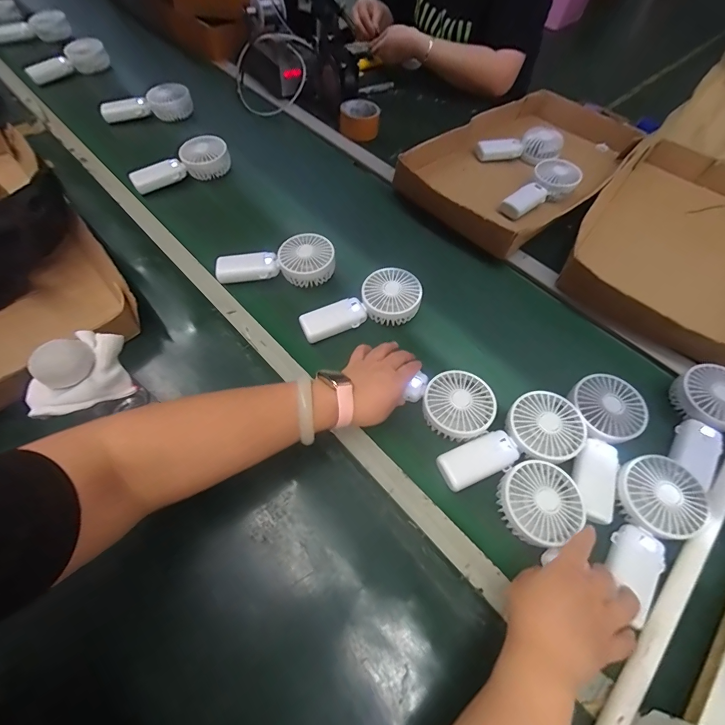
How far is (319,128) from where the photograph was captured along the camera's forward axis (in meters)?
0.873

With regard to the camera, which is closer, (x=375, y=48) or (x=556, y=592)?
(x=556, y=592)

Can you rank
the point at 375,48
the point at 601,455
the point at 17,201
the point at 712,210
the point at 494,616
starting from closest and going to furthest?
the point at 494,616 → the point at 601,455 → the point at 17,201 → the point at 712,210 → the point at 375,48

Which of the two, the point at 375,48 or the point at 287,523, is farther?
the point at 375,48

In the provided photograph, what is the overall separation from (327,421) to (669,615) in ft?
1.268

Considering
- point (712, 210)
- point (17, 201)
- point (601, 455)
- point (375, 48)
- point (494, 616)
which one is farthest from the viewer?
point (375, 48)

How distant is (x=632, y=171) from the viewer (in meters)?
0.782

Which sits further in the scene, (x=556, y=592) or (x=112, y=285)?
(x=112, y=285)

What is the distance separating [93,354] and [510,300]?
813 millimetres

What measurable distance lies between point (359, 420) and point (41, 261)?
1.717ft

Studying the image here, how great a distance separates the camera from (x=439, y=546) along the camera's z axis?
398 millimetres

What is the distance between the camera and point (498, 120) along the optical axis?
0.835 metres

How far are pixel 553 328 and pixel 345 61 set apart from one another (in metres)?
0.729

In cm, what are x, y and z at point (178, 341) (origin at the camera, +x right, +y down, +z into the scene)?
(-25.8, -3.0, 51.4)

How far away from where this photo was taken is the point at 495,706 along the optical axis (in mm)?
273

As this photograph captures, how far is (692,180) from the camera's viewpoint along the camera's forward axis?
783mm

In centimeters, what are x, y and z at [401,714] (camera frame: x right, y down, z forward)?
(3.4, 31.2, 32.5)

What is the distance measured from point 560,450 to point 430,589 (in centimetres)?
21.5

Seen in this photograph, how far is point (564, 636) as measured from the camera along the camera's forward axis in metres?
0.300

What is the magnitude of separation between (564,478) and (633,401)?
0.486 feet

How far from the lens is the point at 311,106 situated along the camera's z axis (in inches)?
35.45

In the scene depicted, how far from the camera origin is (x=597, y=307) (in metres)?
0.580

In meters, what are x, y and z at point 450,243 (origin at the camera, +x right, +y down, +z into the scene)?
(0.203, -0.275, 0.847)
